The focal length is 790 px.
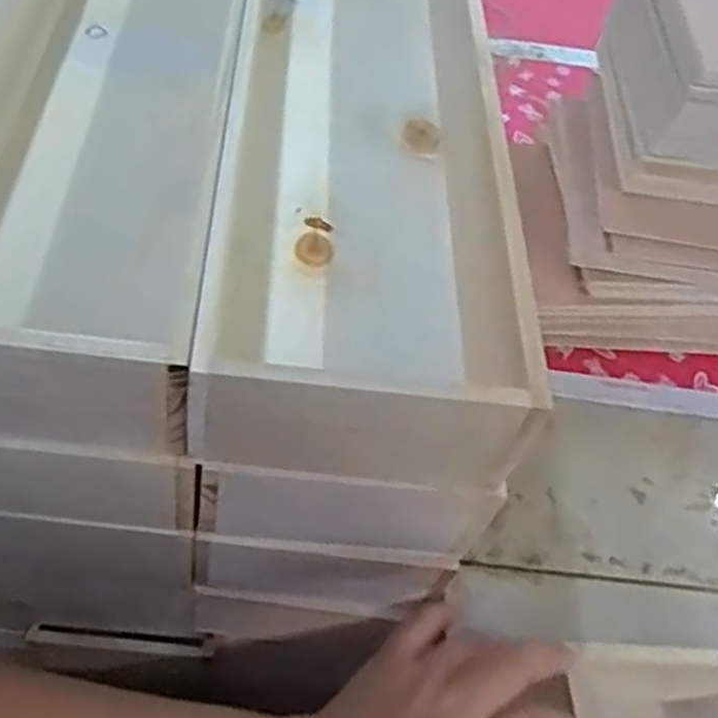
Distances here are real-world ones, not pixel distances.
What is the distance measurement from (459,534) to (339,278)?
0.475 feet

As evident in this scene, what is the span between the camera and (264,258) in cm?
42.7

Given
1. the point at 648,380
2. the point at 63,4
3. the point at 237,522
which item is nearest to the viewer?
the point at 237,522

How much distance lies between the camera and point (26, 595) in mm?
521

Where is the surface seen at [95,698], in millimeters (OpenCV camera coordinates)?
(-108, 137, 330)

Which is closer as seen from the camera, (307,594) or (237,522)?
(237,522)

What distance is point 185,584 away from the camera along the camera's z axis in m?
0.48

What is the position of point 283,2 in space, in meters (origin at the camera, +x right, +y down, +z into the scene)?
(-0.056, -0.264, 0.560)

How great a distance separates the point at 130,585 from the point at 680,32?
0.45 meters

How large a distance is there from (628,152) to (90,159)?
32.4 centimetres

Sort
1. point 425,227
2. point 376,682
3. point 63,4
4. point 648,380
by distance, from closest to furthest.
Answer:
point 376,682
point 425,227
point 63,4
point 648,380

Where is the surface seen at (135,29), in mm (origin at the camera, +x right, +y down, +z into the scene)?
(-157, -231, 523)

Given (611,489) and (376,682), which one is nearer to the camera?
(376,682)

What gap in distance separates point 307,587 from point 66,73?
35.1 centimetres

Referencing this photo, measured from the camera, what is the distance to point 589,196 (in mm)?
502

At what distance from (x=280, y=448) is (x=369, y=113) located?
0.844 feet

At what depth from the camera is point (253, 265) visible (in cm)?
42.1

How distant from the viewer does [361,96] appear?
513mm

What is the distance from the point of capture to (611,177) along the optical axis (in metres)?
0.50

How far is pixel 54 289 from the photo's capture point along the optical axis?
393 mm

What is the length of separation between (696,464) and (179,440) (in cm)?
36.9

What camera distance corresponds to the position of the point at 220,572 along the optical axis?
1.521 feet

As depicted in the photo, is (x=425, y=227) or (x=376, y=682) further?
(x=425, y=227)
